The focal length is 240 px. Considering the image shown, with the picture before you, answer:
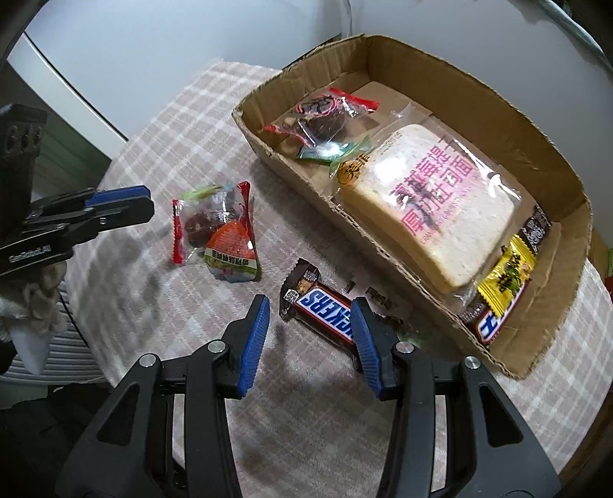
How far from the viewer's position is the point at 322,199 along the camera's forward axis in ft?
0.373

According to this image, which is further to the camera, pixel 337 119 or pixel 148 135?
pixel 148 135

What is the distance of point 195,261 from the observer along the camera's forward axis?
185 mm

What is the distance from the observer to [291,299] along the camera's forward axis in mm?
154

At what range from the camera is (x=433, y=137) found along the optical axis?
0.426ft

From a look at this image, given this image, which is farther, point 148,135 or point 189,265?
point 148,135

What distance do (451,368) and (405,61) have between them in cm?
24.0

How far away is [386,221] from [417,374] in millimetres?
93

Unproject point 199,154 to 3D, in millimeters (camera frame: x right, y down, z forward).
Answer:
(-119, -96, 226)

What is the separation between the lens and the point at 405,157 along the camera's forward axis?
13.2 cm

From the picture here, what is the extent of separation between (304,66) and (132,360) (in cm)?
31.8

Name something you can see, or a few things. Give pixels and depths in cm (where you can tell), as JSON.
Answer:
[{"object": "box", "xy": [511, 131]}, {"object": "Snickers", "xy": [326, 312], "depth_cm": 13.9}]

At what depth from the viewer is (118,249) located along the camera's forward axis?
0.208 metres

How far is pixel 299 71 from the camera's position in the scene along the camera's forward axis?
0.526 feet

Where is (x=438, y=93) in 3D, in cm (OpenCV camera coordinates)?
(12.0, -13.7, 16.2)

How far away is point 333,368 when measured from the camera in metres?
0.144

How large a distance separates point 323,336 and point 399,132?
0.149 meters

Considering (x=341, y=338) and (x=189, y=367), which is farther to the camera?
(x=341, y=338)
